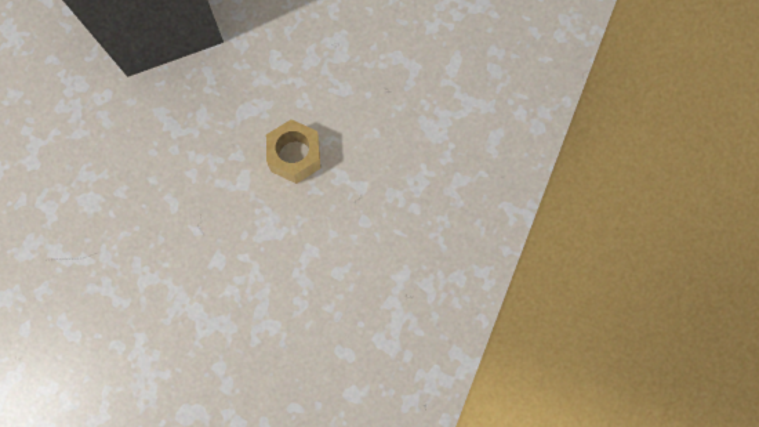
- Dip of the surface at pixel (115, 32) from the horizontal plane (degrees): 90
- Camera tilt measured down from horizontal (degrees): 75
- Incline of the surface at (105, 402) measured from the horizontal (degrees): 0
